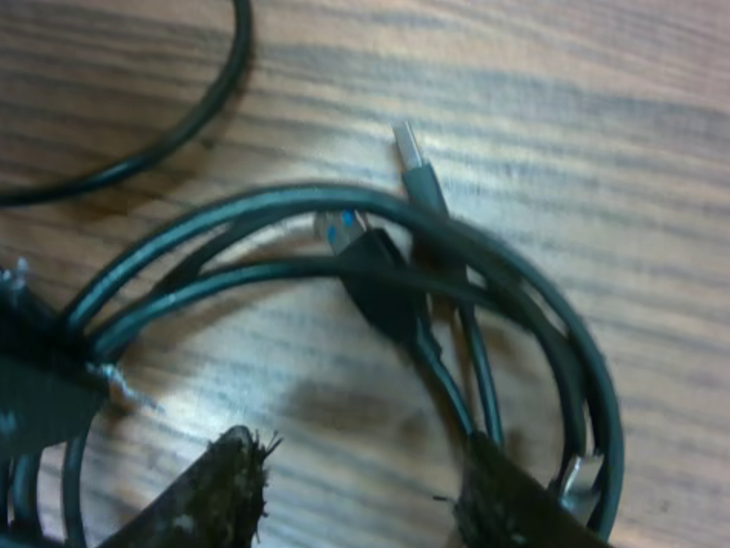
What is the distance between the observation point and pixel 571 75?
14.0 centimetres

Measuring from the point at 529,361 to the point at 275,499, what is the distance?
7.7cm

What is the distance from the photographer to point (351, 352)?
134mm

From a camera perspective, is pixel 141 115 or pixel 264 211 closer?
pixel 264 211

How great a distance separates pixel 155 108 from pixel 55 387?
8.6cm

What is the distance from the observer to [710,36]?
0.14m

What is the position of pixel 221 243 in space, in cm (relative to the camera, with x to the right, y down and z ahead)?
(-3.4, -0.7, 11.8)

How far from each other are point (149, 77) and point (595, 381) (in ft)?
0.47

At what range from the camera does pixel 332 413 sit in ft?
0.44

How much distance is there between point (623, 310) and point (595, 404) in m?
0.03

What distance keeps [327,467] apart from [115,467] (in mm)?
57

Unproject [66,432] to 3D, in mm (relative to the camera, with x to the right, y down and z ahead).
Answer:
(-57, 30, 95)

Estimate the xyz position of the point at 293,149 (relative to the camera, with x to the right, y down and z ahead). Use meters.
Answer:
(-0.020, -0.035, 0.139)

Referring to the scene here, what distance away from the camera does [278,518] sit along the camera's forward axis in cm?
13.1

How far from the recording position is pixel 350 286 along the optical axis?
129 millimetres

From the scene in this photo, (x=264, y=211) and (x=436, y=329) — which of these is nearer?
(x=264, y=211)

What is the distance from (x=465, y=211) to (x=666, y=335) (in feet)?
0.21

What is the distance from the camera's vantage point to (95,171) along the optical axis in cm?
13.0

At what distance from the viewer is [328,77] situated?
0.14 meters

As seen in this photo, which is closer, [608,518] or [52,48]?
[608,518]

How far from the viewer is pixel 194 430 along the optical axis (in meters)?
0.13
